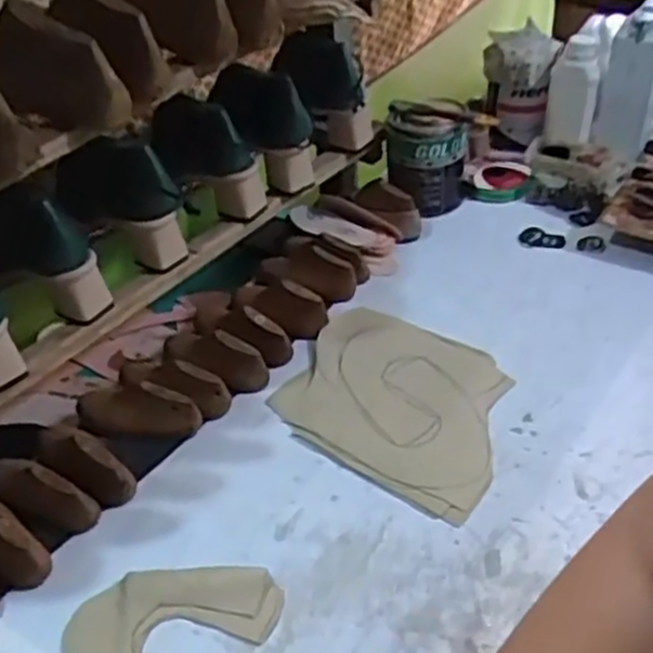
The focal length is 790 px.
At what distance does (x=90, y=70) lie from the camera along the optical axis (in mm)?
697

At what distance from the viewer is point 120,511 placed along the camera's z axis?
2.534 ft

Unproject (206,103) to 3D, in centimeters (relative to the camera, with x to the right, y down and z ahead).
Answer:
(-13.3, -24.5, 91.6)

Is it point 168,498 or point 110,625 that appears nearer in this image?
point 110,625

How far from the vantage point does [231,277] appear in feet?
4.131

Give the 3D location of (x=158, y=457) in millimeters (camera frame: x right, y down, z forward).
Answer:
(-176, 140, 826)

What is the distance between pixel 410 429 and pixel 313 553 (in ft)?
0.566

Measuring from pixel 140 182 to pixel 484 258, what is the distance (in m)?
0.445

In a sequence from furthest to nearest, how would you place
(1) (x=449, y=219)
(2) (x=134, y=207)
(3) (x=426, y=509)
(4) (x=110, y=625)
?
1. (1) (x=449, y=219)
2. (2) (x=134, y=207)
3. (3) (x=426, y=509)
4. (4) (x=110, y=625)

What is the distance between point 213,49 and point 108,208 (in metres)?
0.213

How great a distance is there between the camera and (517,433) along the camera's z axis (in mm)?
808

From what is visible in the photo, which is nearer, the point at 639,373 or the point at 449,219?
the point at 639,373

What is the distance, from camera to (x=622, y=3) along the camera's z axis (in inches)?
56.48

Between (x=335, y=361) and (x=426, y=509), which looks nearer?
(x=426, y=509)

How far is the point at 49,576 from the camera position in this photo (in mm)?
719

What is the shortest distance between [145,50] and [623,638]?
0.628 metres

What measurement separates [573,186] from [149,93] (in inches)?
24.12

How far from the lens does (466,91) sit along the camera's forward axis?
7.019 ft

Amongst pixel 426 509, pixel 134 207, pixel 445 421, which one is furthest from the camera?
pixel 134 207

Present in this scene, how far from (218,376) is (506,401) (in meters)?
0.311

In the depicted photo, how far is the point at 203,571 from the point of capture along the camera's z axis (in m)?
0.706

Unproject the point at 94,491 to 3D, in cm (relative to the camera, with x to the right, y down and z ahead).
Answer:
(-23.0, 16.5, 77.8)

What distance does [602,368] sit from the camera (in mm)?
885
